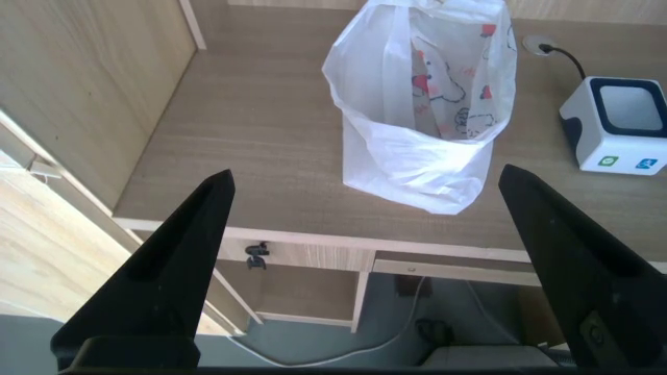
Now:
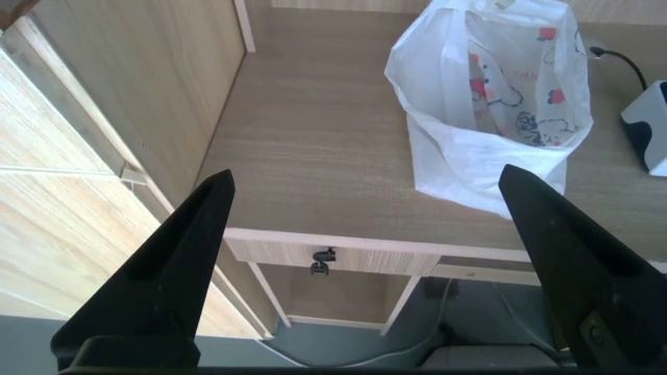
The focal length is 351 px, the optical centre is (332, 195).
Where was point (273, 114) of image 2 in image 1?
[216, 110]
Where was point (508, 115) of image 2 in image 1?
[448, 110]
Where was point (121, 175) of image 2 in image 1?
[30, 168]
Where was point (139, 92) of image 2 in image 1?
[49, 86]
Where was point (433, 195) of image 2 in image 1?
[360, 189]
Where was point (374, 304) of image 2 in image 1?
[343, 302]
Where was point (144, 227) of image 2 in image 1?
[72, 221]
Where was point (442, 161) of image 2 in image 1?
[368, 156]
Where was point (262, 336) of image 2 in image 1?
[230, 333]
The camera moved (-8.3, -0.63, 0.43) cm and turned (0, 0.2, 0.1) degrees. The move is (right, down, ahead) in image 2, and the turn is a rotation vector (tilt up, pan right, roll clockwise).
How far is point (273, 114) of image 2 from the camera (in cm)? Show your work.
In image 1: (216, 110)
Lens distortion: small
Without the rotation = (216, 110) rotated by (0, -0.2, -0.1) degrees = (214, 110)
Parallax in x = 214 - 273 = -59 px
Pixels from centre = 214 - 332 = -118 px
Depth = (focal length * move right - pixels from centre * move ahead) / parallax = (351 * (-8.3) - (-118) * 0.43) / (-59) = (-2913.3 - (-50.74)) / (-59) = -2862.56 / (-59) = 48.5 cm
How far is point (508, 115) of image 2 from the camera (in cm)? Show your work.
In image 1: (448, 110)
Lens distortion: small
Without the rotation = (448, 110) rotated by (0, -0.2, -0.1) degrees = (446, 110)
Parallax in x = 446 - 508 = -62 px
Pixels from centre = 446 - 332 = 114 px
Depth = (focal length * move right - pixels from centre * move ahead) / parallax = (351 * (-8.3) - 114 * 0.43) / (-62) = (-2913.3 - 49.02) / (-62) = -2962.32 / (-62) = 47.8 cm
